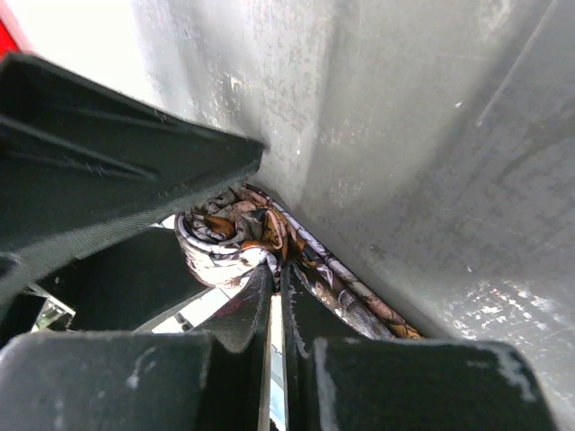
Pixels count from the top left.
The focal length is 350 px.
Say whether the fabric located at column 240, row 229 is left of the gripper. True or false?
true
